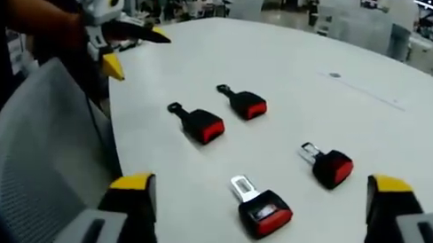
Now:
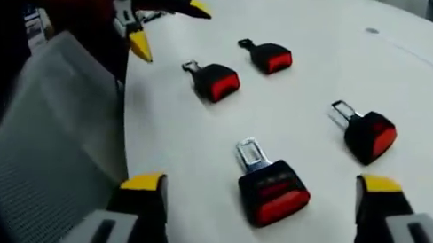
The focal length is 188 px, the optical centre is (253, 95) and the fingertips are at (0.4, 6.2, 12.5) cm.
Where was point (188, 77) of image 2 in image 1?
[176, 119]
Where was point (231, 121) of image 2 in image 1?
[221, 161]
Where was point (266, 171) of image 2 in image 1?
[258, 198]
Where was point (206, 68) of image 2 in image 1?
[193, 113]
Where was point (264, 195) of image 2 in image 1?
[261, 215]
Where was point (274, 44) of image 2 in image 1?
[251, 93]
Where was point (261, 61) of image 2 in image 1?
[240, 108]
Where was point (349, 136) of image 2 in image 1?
[316, 169]
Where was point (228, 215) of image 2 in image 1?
[231, 233]
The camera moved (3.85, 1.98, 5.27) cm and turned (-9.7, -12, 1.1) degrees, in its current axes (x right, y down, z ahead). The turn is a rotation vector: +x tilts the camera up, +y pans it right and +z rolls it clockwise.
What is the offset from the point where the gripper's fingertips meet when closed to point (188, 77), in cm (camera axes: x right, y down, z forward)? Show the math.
In image 1: (176, 119)
Lens distortion: too large to triangulate
Depth: about 32.5 cm
Right of the camera: about -11.8 cm
Down from the camera: about -3.3 cm
From the fingertips = (right, down, depth) - fingertips = (-11.8, -3.3, 32.5) - (0.4, 6.2, 12.5) = (-12.2, -9.5, 20.0) cm
Between the fingers? no
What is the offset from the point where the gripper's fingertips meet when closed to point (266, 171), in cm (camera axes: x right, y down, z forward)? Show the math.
In image 1: (258, 198)
Lens distortion: large, but it has little effect on this depth
Without the rotation = (258, 198) rotated by (9.7, 12, -1.1) degrees = (298, 161)
Parallax in x = 298 - 266 = 32 px
Pixels from centre = 298 - 253 = 45 px
Depth = (focal length * move right - pixels from centre * move ahead) / parallax = (188 * 3.85 - 45 * 5.27) / 32 = (723.8 - 237.15) / 32 = 486.65 / 32 = 15.2 cm
Right of the camera: about 1.1 cm
Down from the camera: about 6.5 cm
From the fingertips = (right, down, depth) - fingertips = (1.1, 6.5, 15.2) - (0.4, 6.2, 12.5) = (0.7, 0.3, 2.7) cm
Between the fingers? no
